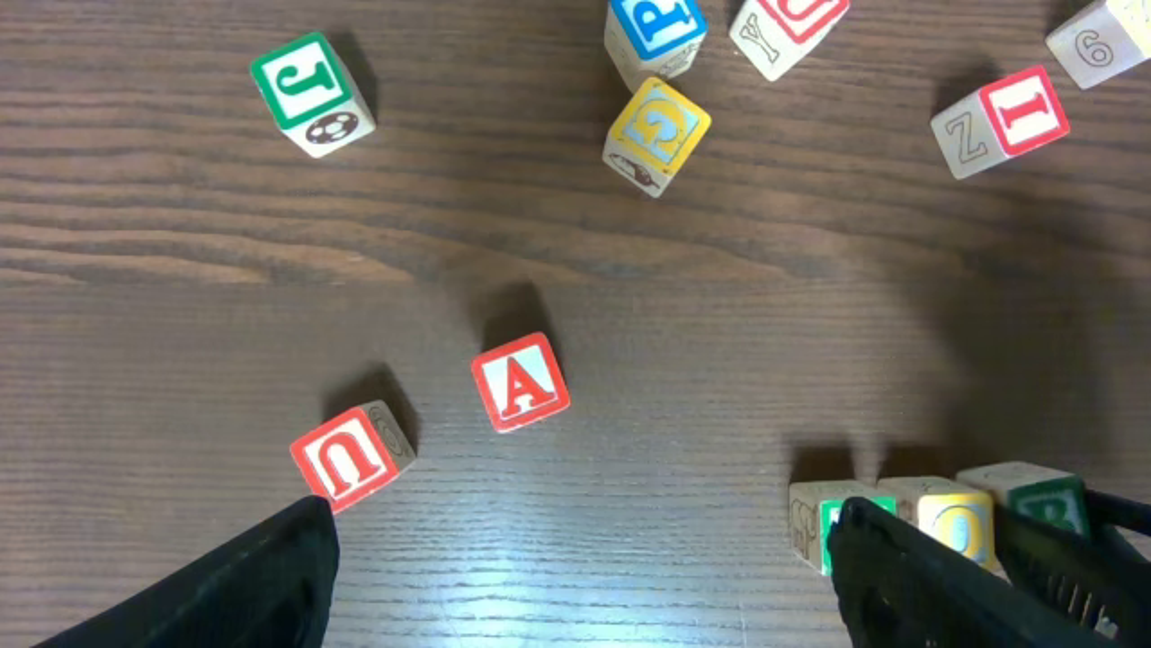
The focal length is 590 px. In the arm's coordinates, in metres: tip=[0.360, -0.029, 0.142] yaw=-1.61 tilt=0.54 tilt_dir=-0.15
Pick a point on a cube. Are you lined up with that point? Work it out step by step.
Cube: at (817, 497)
Where the gripper would land: (553, 433)
Gap right in the image ≈ 0.102 m
Gap up in the image ≈ -0.023 m
Image right, in the arm's axes = (cos(yaw), sin(yaw)) = (cos(-1.61), sin(-1.61)) = (-0.039, -0.999)
Image up, in the arm's axes = (-sin(yaw), cos(yaw)) = (0.999, -0.039)
Move = gap right × image right + gap up × image up = 0.102 × (-0.039, -0.999) + (-0.023) × (0.999, -0.039) = (-0.027, -0.101) m
Target = tip + move = (0.360, -0.029) + (-0.027, -0.101) = (0.333, -0.130) m
Distance to move = √((-0.027)² + (-0.101)²) = 0.105 m
Lined up (within 0.02 m)? 0.105 ≥ 0.02, so no
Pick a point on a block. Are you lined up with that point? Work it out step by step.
Block: at (313, 99)
Where the gripper would land: (553, 433)
Gap right in the image ≈ -0.092 m
Gap up in the image ≈ 0.126 m
Image right, in the arm's axes = (cos(yaw), sin(yaw)) = (cos(-1.61), sin(-1.61)) = (-0.039, -0.999)
Image up, in the arm's axes = (-sin(yaw), cos(yaw)) = (0.999, -0.039)
Move = gap right × image right + gap up × image up = -0.092 × (-0.039, -0.999) + 0.126 × (0.999, -0.039) = (0.129, 0.087) m
Target = tip + move = (0.360, -0.029) + (0.129, 0.087) = (0.489, 0.058) m
Distance to move = √(0.129² + 0.087²) = 0.156 m
Lined up (within 0.02 m)? 0.156 ≥ 0.02, so no
